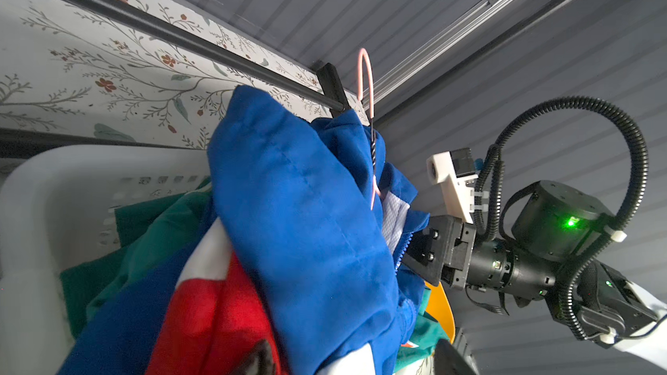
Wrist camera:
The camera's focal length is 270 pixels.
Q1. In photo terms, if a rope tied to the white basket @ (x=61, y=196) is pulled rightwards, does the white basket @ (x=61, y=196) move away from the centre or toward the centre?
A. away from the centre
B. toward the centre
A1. B

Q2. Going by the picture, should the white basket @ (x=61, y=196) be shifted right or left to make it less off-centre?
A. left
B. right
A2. B

